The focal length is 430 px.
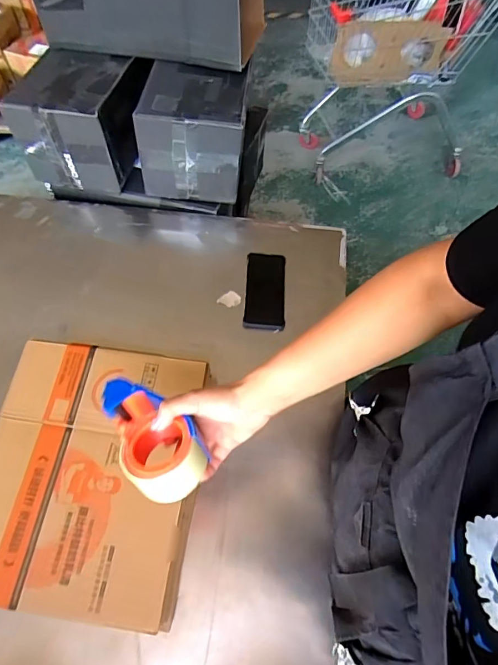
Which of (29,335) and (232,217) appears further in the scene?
(232,217)

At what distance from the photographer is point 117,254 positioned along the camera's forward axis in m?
0.840

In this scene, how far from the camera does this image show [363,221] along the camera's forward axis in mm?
2111

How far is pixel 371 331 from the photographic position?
0.442 m

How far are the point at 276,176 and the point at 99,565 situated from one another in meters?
2.091

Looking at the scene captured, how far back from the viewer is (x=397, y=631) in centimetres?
37.2

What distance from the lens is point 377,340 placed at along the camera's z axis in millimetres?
445

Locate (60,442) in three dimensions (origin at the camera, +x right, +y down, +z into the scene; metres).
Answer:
(-0.275, 0.158, 0.622)

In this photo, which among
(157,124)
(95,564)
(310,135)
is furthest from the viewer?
(310,135)

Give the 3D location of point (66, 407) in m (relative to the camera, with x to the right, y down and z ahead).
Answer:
(-0.277, 0.111, 0.645)

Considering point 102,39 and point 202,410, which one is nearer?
point 202,410

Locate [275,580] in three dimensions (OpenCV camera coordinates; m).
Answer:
(0.036, 0.348, 0.624)

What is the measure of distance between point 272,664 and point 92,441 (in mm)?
375

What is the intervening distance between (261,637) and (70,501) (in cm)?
31.2

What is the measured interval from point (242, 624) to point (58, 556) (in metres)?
0.261

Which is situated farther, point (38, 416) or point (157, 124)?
point (157, 124)

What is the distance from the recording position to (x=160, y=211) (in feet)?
3.085

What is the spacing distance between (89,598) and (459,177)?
261.0 cm

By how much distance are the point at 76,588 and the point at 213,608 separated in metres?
0.185

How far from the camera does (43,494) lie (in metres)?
0.594

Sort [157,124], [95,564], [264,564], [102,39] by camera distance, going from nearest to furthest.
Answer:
[95,564]
[264,564]
[157,124]
[102,39]

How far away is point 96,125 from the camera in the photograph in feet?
2.656

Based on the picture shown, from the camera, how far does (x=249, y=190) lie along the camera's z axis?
1189mm
